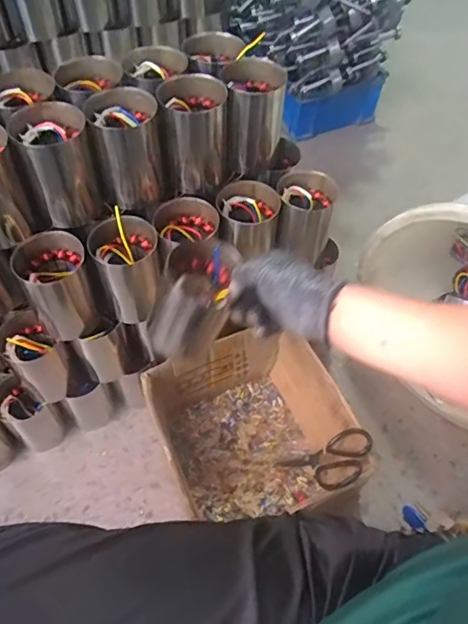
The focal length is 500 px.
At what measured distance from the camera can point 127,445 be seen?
36.49 inches

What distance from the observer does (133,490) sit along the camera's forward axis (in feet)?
2.862

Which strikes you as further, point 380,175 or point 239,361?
point 380,175

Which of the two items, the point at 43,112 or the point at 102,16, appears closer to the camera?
the point at 43,112

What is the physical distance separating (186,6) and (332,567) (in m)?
1.285

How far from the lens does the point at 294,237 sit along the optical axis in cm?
76.0

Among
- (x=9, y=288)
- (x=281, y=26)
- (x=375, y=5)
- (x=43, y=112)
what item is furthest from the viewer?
(x=281, y=26)

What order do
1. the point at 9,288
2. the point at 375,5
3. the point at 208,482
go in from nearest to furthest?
1. the point at 9,288
2. the point at 208,482
3. the point at 375,5

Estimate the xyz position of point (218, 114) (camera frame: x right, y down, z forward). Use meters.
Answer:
(-0.021, -0.266, 0.676)

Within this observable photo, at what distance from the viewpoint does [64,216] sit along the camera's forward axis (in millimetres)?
689

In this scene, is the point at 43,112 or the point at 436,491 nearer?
the point at 43,112

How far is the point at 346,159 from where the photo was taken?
1515 millimetres

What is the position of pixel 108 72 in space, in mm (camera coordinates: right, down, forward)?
(-178, -342, 714)

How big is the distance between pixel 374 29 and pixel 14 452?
1.222m

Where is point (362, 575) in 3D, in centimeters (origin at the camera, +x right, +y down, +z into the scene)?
(10.4, 21.4, 40.7)

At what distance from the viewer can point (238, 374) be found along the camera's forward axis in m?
0.957

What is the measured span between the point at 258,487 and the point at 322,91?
3.400 feet

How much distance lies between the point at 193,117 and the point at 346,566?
1.793 ft

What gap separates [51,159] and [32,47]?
74.4 cm

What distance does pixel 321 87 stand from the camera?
1.343m

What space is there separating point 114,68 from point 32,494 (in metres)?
0.694

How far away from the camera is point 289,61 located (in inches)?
53.84

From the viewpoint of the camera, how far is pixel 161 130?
0.662 m
